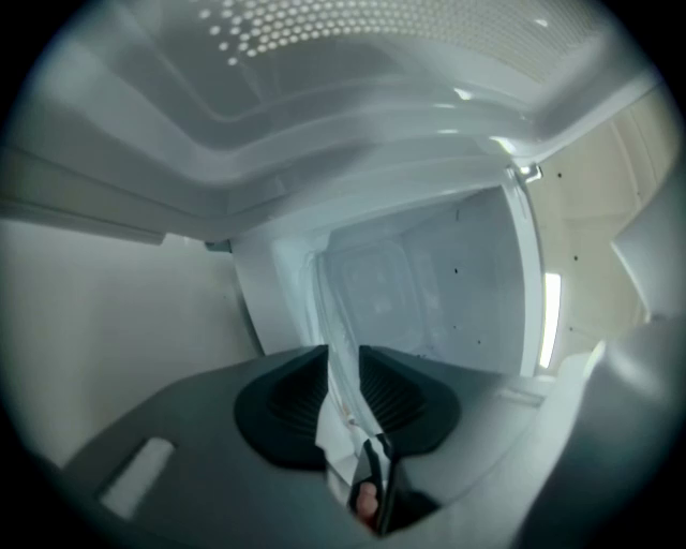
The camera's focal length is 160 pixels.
> If I'm looking through this camera, how far away is the spot at pixel (388, 398)? Round it. Tell me briefly.
In camera coordinates, the spot at pixel (388, 398) has a depth of 3 inches.
